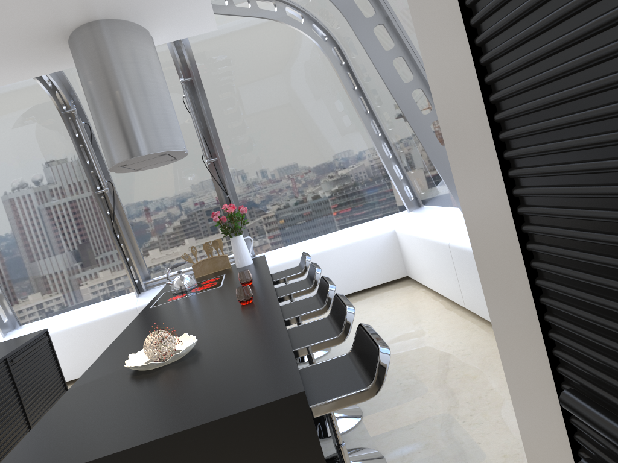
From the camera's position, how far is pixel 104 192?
597 cm

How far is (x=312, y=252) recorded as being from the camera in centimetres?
615

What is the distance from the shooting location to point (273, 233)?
6528 mm

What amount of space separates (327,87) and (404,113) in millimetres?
1953

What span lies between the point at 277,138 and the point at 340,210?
1.19 m

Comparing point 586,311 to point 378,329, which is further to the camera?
point 378,329

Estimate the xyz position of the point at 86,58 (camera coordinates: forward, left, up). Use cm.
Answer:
(371, 155, 120)

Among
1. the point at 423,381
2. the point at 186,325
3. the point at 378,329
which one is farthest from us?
the point at 378,329

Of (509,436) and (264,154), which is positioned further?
(264,154)

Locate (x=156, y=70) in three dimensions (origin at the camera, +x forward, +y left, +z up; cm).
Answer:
(404, 115, 122)

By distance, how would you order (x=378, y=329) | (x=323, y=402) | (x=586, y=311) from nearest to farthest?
1. (x=586, y=311)
2. (x=323, y=402)
3. (x=378, y=329)

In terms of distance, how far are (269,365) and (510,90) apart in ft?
4.61

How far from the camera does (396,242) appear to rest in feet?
20.4

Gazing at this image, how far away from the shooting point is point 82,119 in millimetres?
5661

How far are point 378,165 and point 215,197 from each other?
198 centimetres

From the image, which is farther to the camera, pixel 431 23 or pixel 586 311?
pixel 431 23

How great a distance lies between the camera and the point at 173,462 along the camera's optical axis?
1566 mm

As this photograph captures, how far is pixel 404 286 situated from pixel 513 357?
4.99 metres

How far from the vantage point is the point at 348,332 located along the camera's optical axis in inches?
95.1

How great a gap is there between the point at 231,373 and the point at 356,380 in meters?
0.46

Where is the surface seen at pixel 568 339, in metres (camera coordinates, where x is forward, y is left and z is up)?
(0.84, -0.41, -0.17)

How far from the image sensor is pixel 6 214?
19.3 feet

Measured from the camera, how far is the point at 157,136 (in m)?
3.85
